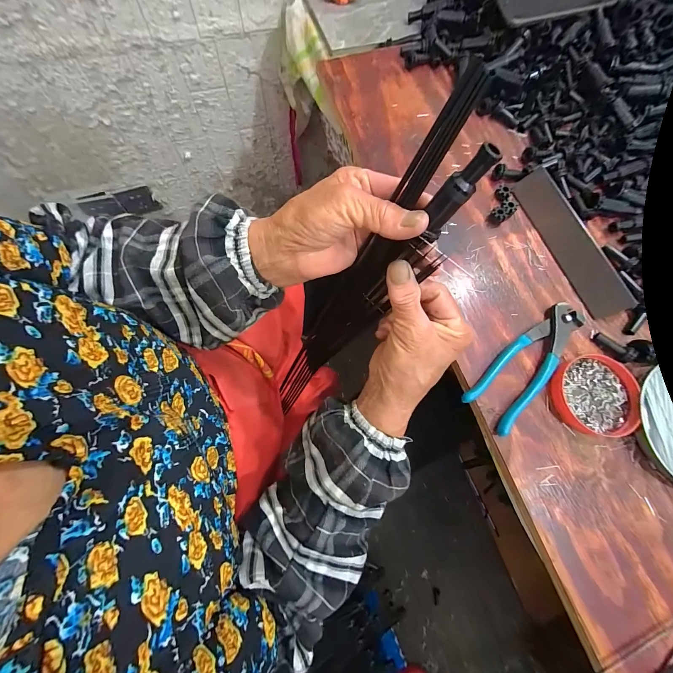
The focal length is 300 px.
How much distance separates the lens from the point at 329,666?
71.5 cm

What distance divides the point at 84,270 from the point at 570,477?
46.3 cm

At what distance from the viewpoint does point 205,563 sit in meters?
0.19

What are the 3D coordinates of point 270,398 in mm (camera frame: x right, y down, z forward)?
(-96, 90, 438)

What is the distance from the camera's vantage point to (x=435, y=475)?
3.287 feet

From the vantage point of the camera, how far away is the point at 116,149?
68.3 cm

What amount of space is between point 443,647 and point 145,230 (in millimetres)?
1261

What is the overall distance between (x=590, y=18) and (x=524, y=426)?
57.2cm

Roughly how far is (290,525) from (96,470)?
150 millimetres

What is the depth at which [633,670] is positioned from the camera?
248mm

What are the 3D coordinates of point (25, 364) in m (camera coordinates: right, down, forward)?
(-0.160, 0.014, 0.156)

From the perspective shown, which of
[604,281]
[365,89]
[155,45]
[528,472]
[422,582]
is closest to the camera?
[528,472]

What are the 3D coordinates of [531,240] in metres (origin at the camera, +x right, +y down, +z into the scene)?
(0.238, -0.117, 0.368)

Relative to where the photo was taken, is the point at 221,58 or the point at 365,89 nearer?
the point at 365,89

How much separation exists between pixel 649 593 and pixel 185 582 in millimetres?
385

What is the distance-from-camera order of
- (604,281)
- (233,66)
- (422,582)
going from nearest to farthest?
1. (604,281)
2. (233,66)
3. (422,582)

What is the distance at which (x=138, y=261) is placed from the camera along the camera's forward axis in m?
0.24

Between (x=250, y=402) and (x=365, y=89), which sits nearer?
(x=250, y=402)

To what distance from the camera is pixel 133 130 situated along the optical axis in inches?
26.02

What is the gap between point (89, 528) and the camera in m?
0.14

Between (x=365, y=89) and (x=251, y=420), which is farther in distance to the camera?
(x=365, y=89)

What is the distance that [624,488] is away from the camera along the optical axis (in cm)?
29.1

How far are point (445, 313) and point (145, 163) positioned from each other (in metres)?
0.84
